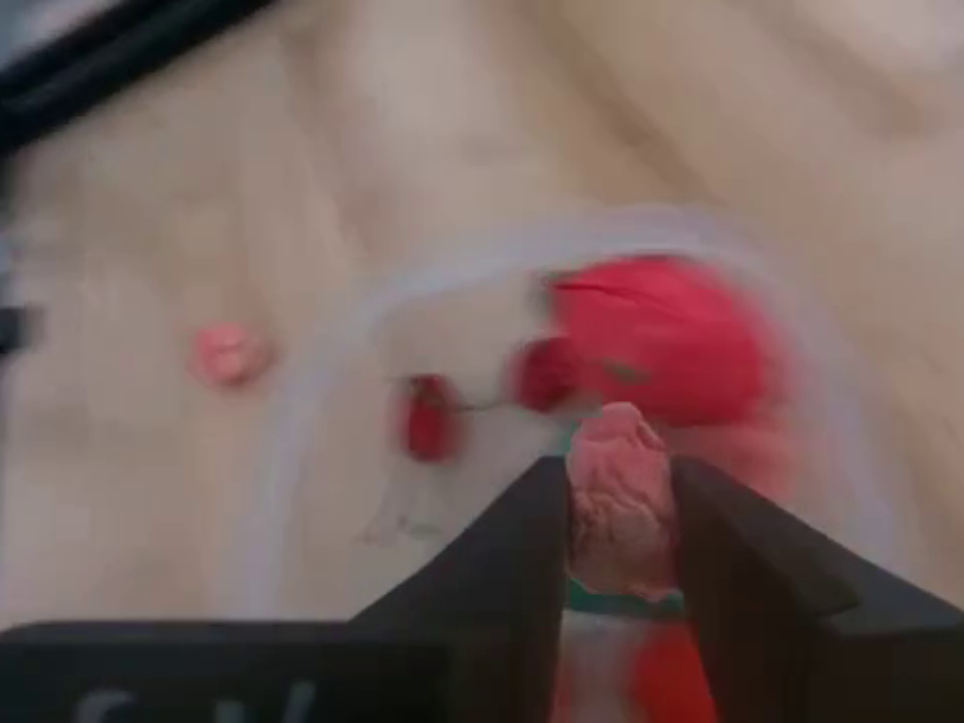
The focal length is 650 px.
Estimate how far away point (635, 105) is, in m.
0.28
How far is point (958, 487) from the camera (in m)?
0.18
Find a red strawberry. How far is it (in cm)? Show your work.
Position in the image: (430, 430)
Edge pixels: (431, 374), (431, 460)
Size in pixels = 460 − 374 = 86 px
Real size ≈ 3.0 cm
Depth = focal length × real size / size in pixels = 650 × 3.0 / 86 = 22.7 cm
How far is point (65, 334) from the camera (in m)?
0.32
